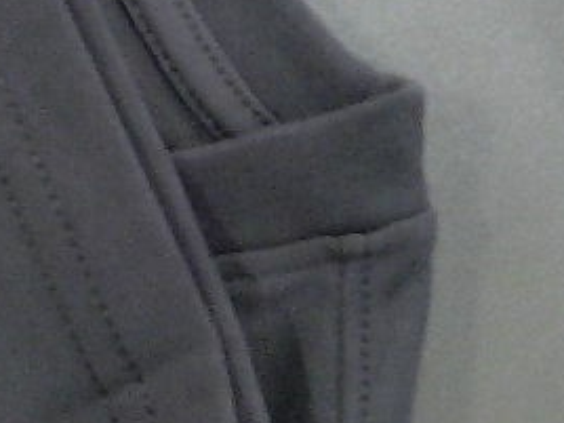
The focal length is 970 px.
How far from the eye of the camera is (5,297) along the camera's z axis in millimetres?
147

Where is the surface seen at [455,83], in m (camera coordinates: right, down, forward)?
(0.026, -0.020, 0.155)

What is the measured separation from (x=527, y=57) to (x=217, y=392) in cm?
7.0

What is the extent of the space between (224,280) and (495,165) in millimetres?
45

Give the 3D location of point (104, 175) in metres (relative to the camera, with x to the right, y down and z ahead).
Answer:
(-0.027, -0.006, 0.147)

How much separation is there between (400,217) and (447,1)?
3.4 centimetres

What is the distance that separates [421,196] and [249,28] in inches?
1.45

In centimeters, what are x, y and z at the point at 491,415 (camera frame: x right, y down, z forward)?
(3.1, 3.1, 15.3)

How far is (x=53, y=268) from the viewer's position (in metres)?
0.146

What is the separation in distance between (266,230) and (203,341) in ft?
0.064

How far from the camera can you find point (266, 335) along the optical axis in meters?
0.148

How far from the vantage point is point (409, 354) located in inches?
5.93

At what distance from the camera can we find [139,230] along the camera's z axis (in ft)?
0.480

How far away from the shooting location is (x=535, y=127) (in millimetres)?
156

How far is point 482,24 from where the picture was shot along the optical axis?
156mm

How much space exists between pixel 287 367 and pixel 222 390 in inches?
0.43

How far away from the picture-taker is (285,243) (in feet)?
0.491

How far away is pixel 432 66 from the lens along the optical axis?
0.155 metres
